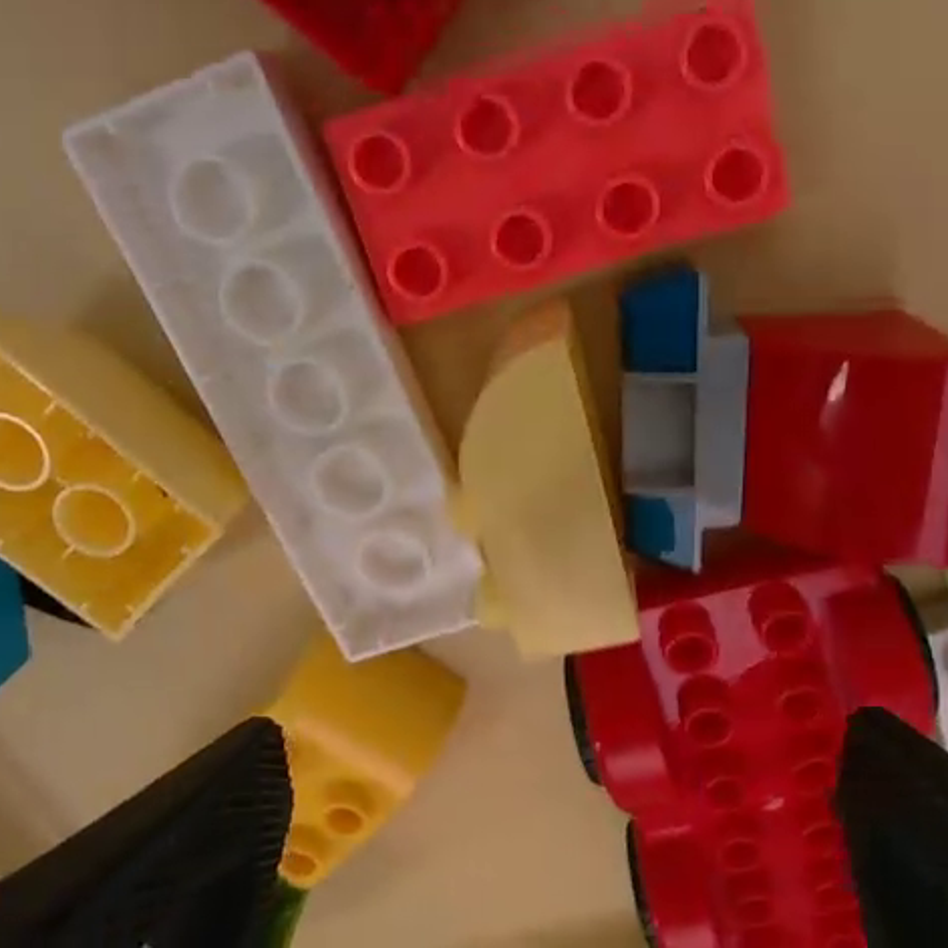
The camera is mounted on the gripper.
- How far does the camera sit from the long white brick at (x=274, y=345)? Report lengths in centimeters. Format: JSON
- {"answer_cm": 12.9}
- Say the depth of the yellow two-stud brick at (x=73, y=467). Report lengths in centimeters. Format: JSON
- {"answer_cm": 12.7}
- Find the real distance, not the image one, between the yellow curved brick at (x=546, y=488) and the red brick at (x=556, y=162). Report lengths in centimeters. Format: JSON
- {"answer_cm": 4.8}
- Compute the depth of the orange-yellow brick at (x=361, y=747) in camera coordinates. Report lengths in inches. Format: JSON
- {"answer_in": 6.1}
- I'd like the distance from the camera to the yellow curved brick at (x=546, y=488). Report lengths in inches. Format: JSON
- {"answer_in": 4.7}
